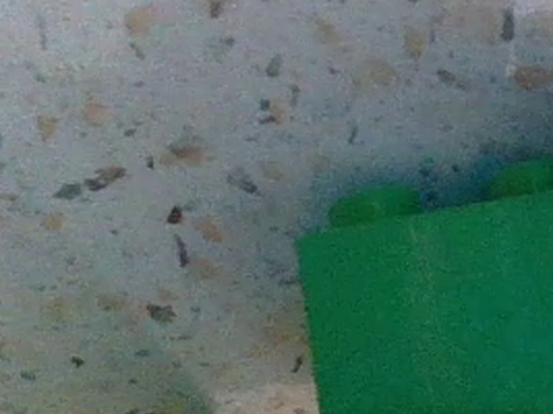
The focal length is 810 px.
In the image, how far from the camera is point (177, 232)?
0.085 metres

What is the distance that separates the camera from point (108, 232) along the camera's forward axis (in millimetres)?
85

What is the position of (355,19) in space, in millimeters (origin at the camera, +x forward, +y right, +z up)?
(77, 8, 18)

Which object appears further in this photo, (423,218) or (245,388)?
(245,388)

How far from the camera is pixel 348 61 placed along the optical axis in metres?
0.078

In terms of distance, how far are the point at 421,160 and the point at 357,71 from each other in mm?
12

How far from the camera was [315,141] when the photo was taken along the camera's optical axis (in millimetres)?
81

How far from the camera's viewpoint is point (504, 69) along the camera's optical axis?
0.257ft

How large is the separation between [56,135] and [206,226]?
0.017 meters

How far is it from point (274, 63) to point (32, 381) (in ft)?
0.142

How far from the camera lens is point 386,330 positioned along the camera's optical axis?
69 mm

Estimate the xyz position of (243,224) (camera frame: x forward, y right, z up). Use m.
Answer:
(0.085, -0.003, -0.002)

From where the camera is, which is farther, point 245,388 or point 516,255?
point 245,388

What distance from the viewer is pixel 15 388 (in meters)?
0.092

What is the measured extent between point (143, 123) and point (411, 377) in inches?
1.39

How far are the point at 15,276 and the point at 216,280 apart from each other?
0.065ft

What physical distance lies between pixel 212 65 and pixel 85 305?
0.029m

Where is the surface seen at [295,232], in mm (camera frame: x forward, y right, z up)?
(85, 2, -3)

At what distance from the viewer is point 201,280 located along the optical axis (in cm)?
8.7

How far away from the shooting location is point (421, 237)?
2.79 inches
